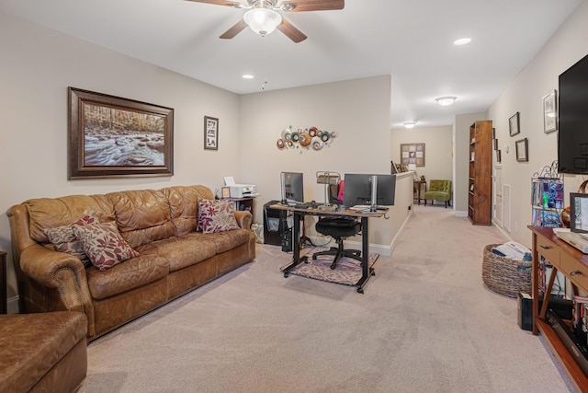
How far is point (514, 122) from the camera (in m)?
4.38
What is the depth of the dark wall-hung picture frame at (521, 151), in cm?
395.1
